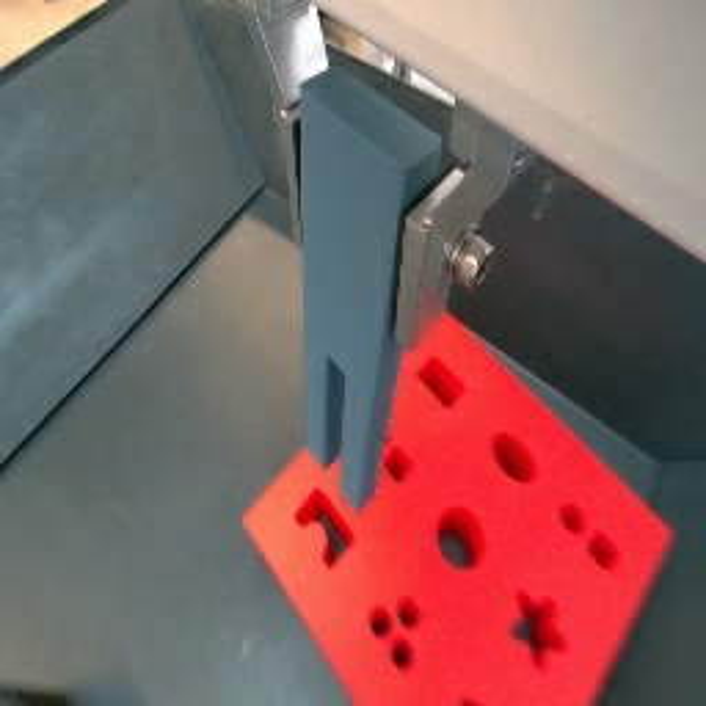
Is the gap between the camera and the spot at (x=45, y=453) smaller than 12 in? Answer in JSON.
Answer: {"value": false}
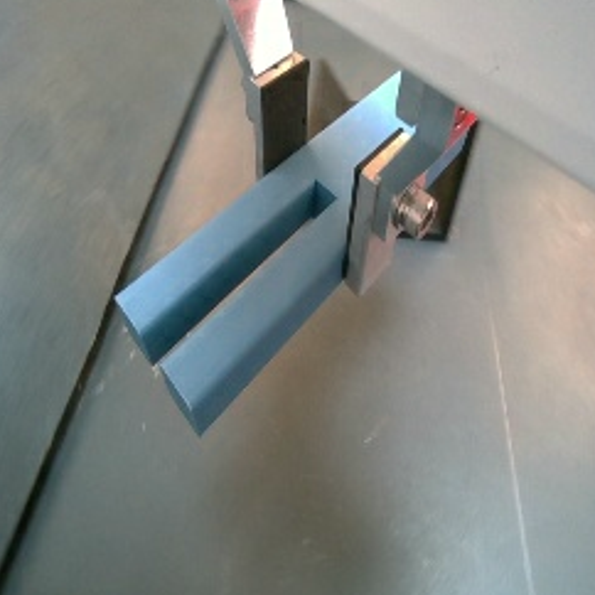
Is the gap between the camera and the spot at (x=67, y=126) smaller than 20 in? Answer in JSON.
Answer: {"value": true}
